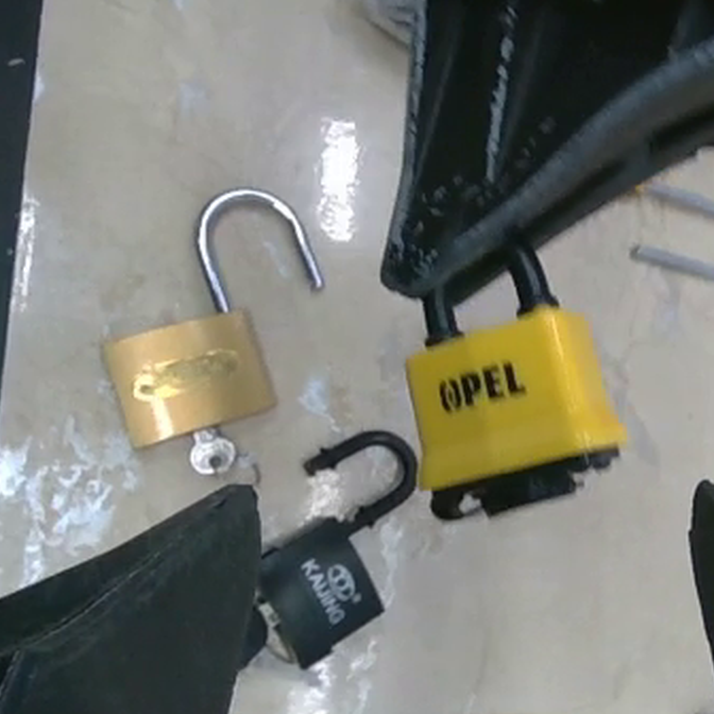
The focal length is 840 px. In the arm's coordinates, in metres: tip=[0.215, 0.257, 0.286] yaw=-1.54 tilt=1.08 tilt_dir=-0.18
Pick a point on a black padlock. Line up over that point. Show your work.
Black padlock: pixel (317, 589)
Spot straight below the gripper: (278, 528)
Error right in the image ≈ 0.015 m
Error up in the image ≈ -0.028 m
Image right, in the arm's axes = (cos(yaw), sin(yaw)) = (cos(-1.54), sin(-1.54)) = (0.031, -1.000)
Image up, in the arm's axes = (-sin(yaw), cos(yaw)) = (1.000, 0.031)
Move = error right · image right + error up · image up = 0.015 · (0.031, -1.000) + (-0.028) · (1.000, 0.031) = (-0.028, -0.016) m
Target = tip + move = (0.215, 0.257) + (-0.028, -0.016) = (0.187, 0.241) m
Length of the move = √((-0.028)² + (-0.016)²) = 0.032 m
Lined up before the move (within 0.02 m)? 0.032 ≥ 0.02, so no
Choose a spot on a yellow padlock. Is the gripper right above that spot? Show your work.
Yellow padlock: pixel (515, 415)
Spot straight below the gripper: (278, 528)
Error right in the image ≈ 0.020 m
Error up in the image ≈ 0.020 m
Image right, in the arm's axes = (cos(yaw), sin(yaw)) = (cos(-1.54), sin(-1.54)) = (0.031, -1.000)
Image up, in the arm's axes = (-sin(yaw), cos(yaw)) = (1.000, 0.031)
Move = error right · image right + error up · image up = 0.020 · (0.031, -1.000) + 0.020 · (1.000, 0.031) = (0.021, -0.019) m
Target = tip + move = (0.215, 0.257) + (0.021, -0.019) = (0.236, 0.238) m
Length of the move = √(0.021² + (-0.019)²) = 0.028 m
Lined up (within 0.02 m)? 0.028 ≥ 0.02, so no
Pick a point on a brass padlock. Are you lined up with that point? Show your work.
Brass padlock: pixel (190, 377)
Spot straight below the gripper: (278, 528)
Error right in the image ≈ -0.045 m
Error up in the image ≈ 0.068 m
Image right, in the arm's axes = (cos(yaw), sin(yaw)) = (cos(-1.54), sin(-1.54)) = (0.031, -1.000)
Image up, in the arm's axes = (-sin(yaw), cos(yaw)) = (1.000, 0.031)
Move = error right · image right + error up · image up = -0.045 · (0.031, -1.000) + 0.068 · (1.000, 0.031) = (0.067, 0.047) m
Target = tip + move = (0.215, 0.257) + (0.067, 0.047) = (0.282, 0.304) m
Length of the move = √(0.067² + 0.047²) = 0.082 m
Lined up (within 0.02 m)? 0.082 ≥ 0.02, so no
